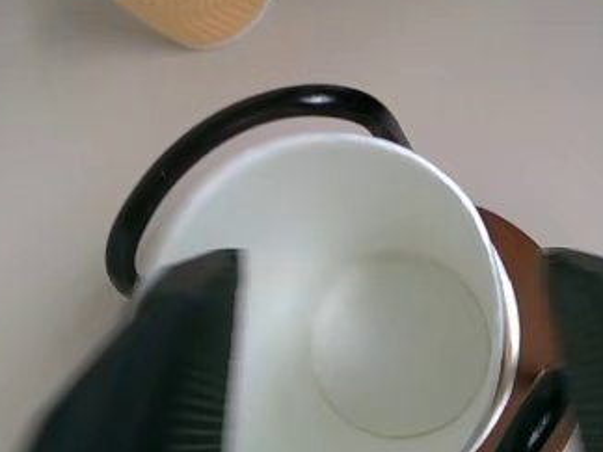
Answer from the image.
Tell me the distance from the camera to the spot at pixel (376,296).
(A) 9.0 in (B) 16.9 in
Answer: (A)
Which is at a greater distance from the camera, the spot at pixel (38,64) or the spot at pixel (174,369)?
(A) the spot at pixel (174,369) (B) the spot at pixel (38,64)
Answer: (B)
Distance of the spot at pixel (408,352) from the lens?
(A) 8.8 in (B) 33.6 in (C) 17.2 in
Answer: (A)
